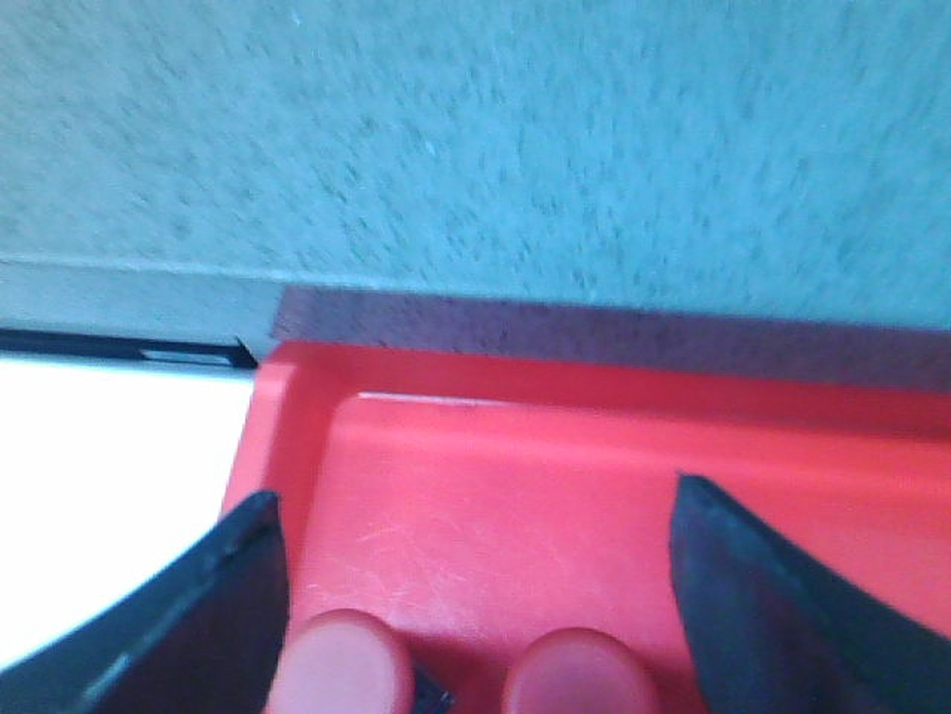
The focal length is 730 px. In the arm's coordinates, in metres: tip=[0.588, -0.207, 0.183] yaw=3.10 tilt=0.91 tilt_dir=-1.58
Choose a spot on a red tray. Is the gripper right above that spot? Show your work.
Red tray: pixel (480, 502)
Going straight down, the gripper lands at: (514, 676)
Offset right in the picture ≈ -0.010 m
Offset up in the picture ≈ 0.061 m
Picture right, in the arm's axes = (cos(yaw), sin(yaw)) = (cos(3.10), sin(3.10)) = (-0.999, 0.042)
Picture up, in the arm's axes = (-sin(yaw), cos(yaw)) = (-0.042, -0.999)
Move = offset right * picture right + offset up * picture up = -0.010 * (-0.999, 0.042) + 0.061 * (-0.042, -0.999) = (0.007, -0.061) m
New position = tip + move = (0.588, -0.207) + (0.007, -0.061) = (0.595, -0.268) m
Distance to move = sqrt(0.007^2 + (-0.061)^2) = 0.061 m
Lined up (within 0.02 m)? 0.061 >= 0.02, so no
